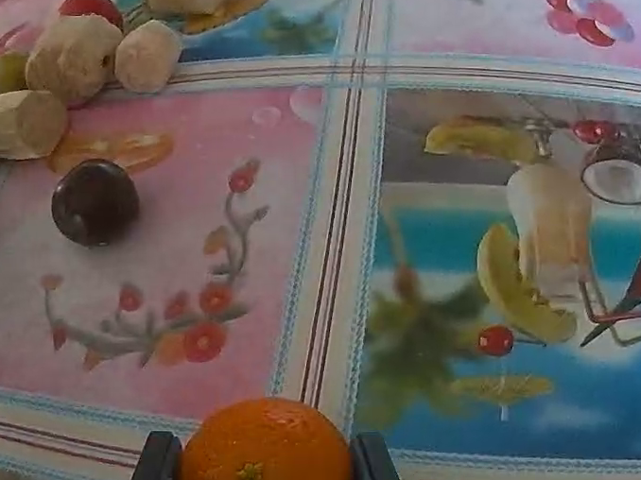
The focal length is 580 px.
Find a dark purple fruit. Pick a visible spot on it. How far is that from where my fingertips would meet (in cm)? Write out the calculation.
Where the fingertips would meet: pixel (263, 457), depth ≈ 12.9 cm
Dark purple fruit: pixel (97, 206), depth ≈ 17.0 cm
Forward = object depth - fingertip depth = 17.0 - 12.9 = 4.1 cm
Right of the fingertips ≈ -5.0 cm
Down from the fingertips ≈ -6.4 cm
Straight-line distance = √(forward² + right² + down²) = √(4.1² + (-5.0)² + (-6.4)²) = 9.1 cm
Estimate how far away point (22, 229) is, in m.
0.20
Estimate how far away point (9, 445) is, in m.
0.15
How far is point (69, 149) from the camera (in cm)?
21.4
